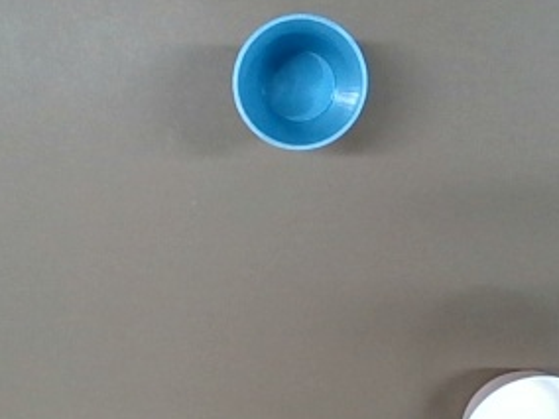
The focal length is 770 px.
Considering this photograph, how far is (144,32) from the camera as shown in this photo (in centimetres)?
57.0

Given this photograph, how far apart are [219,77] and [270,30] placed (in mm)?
104

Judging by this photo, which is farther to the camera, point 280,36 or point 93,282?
point 93,282

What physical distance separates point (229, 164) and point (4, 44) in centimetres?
19.1

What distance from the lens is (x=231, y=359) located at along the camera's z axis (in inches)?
23.55

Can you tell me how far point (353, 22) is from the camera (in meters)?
0.566

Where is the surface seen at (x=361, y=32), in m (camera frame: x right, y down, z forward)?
(0.059, -0.129, 0.567)

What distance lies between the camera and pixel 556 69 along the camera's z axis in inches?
22.29

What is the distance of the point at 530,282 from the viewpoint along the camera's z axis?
0.585 m

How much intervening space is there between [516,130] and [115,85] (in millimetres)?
301

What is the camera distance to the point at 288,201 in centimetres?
58.3

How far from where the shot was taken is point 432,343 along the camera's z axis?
593 millimetres

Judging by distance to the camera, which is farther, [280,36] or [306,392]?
[306,392]

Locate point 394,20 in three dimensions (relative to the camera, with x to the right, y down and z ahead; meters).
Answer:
(0.084, -0.137, 0.565)

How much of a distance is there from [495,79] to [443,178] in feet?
0.263

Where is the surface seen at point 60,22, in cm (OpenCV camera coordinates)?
(-16.4, -13.9, 56.9)

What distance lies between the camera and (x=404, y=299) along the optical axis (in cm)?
58.9

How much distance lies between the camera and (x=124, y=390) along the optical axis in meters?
0.603

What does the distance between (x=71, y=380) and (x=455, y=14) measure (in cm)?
40.8

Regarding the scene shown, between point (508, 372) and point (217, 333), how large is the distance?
0.228 m
